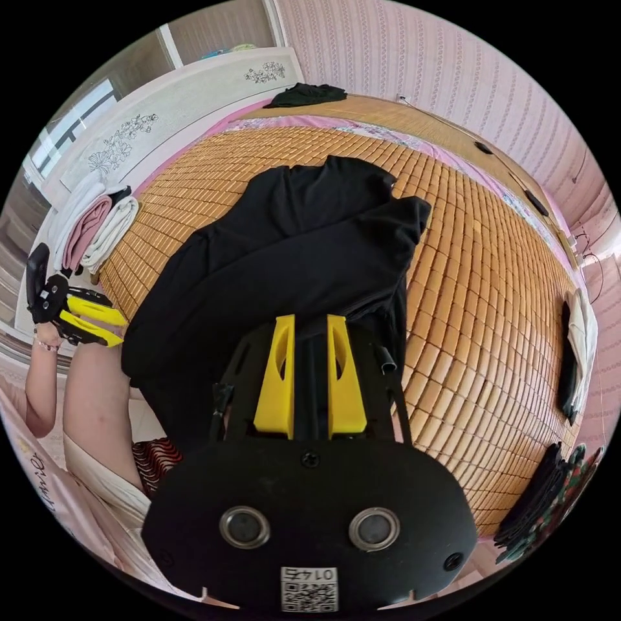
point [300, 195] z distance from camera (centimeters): 28.8
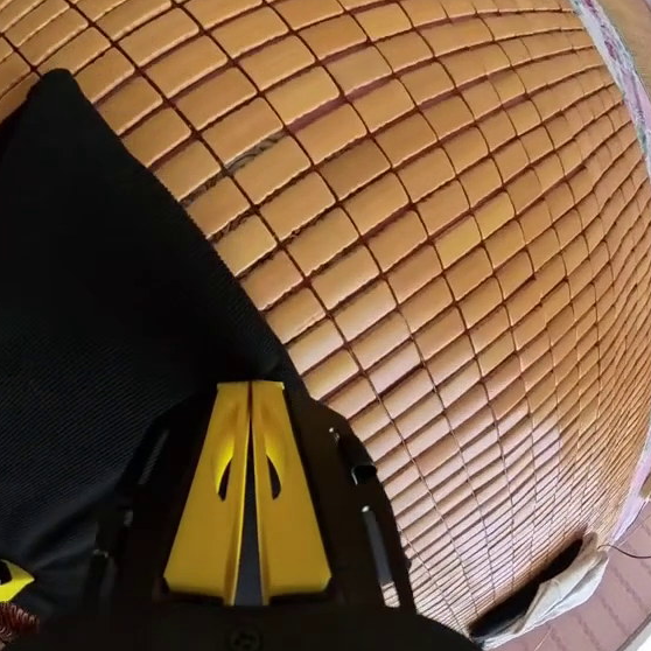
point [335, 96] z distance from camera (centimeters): 13.9
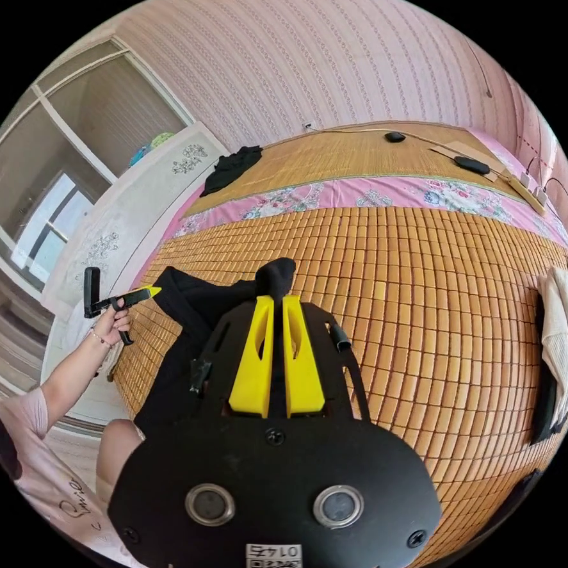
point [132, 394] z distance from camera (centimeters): 41.1
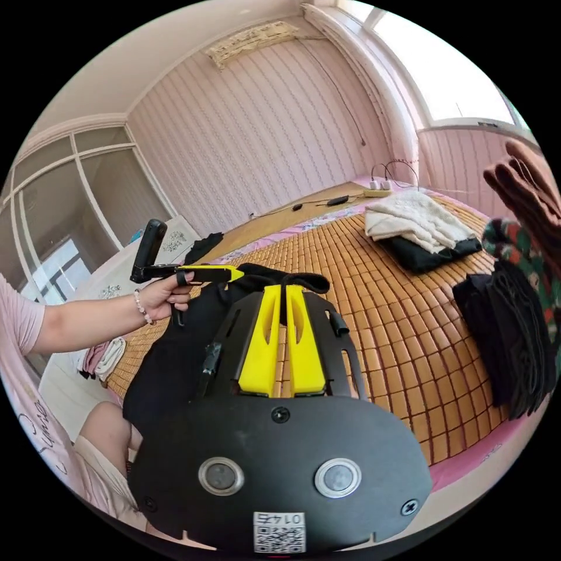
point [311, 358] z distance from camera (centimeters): 6.8
